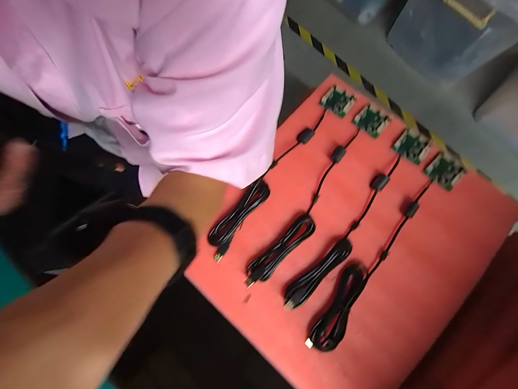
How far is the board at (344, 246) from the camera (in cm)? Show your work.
Endpoints: (419, 134), (289, 308)
True span ≈ 38.8 cm
Apparent span = √((419 − 289)² + (308 − 134)²) = 217 px
Focal length ≈ 220 px
Depth = focal length × true span ÷ apparent span = 220 × 38.8 ÷ 217 = 39.3 cm
